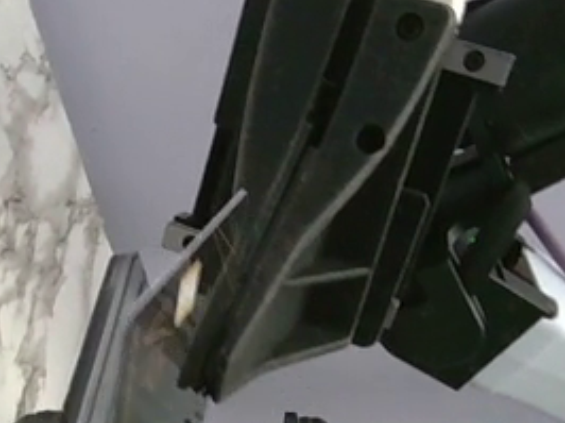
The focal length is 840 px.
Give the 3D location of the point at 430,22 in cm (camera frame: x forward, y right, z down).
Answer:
(22.3, 3.7, -4.7)

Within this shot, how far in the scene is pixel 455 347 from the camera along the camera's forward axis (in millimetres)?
348

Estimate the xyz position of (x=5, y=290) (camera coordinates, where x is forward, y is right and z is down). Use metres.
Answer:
(0.485, -0.166, 0.047)

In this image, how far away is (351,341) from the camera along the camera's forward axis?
0.255 meters

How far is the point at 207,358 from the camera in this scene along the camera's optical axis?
0.189 meters

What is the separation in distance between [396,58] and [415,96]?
1.2 cm

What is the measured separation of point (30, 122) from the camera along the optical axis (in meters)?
0.573

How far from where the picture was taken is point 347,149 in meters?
0.221

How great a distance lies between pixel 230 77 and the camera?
0.845 ft

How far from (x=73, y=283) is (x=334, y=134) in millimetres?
425

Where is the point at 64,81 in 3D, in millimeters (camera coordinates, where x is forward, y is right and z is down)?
(660, -172, -101)

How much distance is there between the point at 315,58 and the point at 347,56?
0.035ft

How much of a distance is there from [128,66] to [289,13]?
0.451 meters

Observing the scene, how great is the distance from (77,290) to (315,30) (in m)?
0.432

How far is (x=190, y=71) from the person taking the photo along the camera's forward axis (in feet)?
2.178

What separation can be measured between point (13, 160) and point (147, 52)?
0.549 ft

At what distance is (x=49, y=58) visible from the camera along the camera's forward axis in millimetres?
649

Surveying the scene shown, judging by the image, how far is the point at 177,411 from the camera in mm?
185
